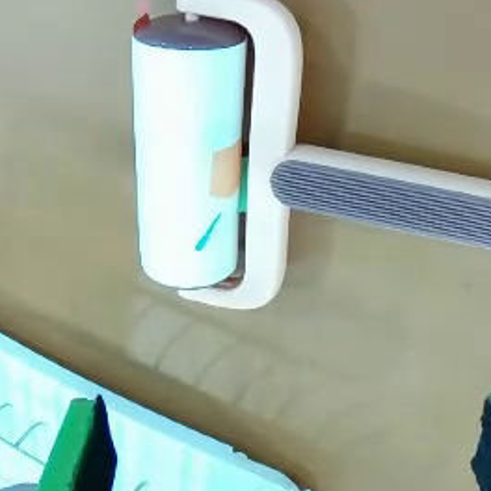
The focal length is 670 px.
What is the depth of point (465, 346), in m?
0.279
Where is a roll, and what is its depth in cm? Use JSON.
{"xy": [186, 58], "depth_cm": 21.1}
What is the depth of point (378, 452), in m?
0.325
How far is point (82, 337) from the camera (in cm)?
35.1
